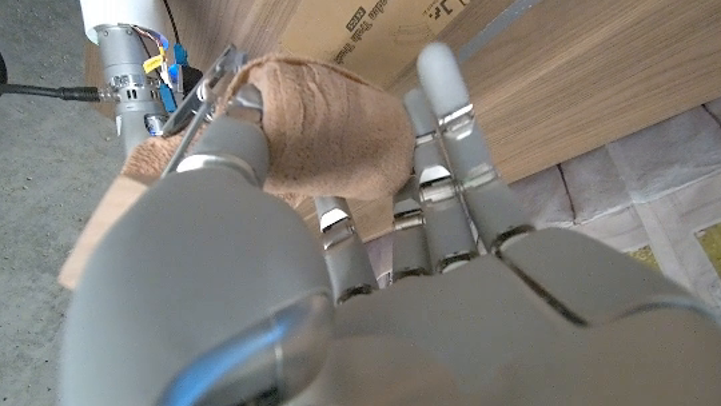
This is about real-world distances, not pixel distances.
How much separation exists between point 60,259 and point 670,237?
1007 mm

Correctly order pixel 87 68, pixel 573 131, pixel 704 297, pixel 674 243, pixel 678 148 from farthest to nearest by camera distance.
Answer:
pixel 87 68 → pixel 573 131 → pixel 678 148 → pixel 674 243 → pixel 704 297

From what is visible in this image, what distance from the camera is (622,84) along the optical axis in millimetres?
406

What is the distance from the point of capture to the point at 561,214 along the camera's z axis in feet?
1.582

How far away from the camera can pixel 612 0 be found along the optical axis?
344 mm

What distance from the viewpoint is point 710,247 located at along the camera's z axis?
0.319 metres

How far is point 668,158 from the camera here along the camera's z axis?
1.311ft

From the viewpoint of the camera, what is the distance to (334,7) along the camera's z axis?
1.174 ft

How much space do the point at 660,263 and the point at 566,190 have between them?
172mm

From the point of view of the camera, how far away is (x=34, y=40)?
694 mm

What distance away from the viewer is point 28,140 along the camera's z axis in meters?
0.632

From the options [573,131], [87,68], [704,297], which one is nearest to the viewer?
[704,297]

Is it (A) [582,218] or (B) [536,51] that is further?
(A) [582,218]

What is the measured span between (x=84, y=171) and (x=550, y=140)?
37.39 inches

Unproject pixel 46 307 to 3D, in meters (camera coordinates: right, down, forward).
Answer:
(-0.587, 0.180, 0.571)

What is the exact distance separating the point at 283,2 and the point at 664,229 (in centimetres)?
57.8

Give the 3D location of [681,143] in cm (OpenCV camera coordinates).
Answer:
(43.8, -7.5, 39.5)

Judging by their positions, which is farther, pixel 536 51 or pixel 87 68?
pixel 87 68

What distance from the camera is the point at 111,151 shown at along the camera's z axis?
718mm

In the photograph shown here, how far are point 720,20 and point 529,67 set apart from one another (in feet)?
0.634

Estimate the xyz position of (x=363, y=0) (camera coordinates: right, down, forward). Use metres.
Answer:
(0.004, -0.215, 0.345)

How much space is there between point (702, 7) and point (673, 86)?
0.093m

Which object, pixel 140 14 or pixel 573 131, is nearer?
pixel 140 14
